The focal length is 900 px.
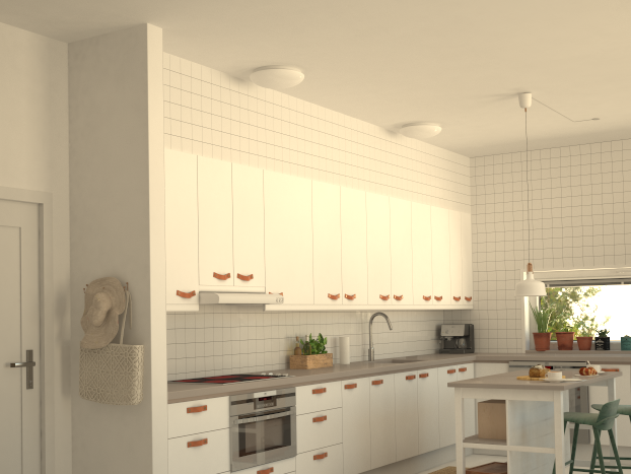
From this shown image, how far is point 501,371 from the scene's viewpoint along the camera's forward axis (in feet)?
27.0

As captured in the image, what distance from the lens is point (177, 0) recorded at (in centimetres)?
453

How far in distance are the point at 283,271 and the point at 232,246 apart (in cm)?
58

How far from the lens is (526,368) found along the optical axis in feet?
26.5

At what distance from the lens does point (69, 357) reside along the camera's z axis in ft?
16.4

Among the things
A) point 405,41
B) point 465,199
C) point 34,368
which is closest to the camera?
point 34,368

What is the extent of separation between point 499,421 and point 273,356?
1.72 m

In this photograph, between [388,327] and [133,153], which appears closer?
[133,153]

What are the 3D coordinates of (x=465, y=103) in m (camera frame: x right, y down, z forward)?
(1.12, -1.00, 6.80)

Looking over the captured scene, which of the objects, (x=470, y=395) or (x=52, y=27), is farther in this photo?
(x=470, y=395)

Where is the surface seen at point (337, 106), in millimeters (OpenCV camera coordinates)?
(164, -979, 6819)

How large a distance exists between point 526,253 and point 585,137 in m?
1.26

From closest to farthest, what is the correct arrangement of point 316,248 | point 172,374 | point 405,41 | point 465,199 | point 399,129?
point 405,41, point 172,374, point 316,248, point 399,129, point 465,199

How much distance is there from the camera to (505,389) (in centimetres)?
583

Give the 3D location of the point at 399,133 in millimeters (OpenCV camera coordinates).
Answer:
(727, -895, 7877)

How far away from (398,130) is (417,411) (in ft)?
7.81

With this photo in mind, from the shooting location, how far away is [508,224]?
8.88 metres

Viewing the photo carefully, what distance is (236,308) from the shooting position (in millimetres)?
6319

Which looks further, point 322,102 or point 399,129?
point 399,129

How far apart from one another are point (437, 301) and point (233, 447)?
11.5ft

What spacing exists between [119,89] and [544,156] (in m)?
5.02

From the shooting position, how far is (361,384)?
661 centimetres

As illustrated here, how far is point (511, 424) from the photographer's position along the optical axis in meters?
5.86
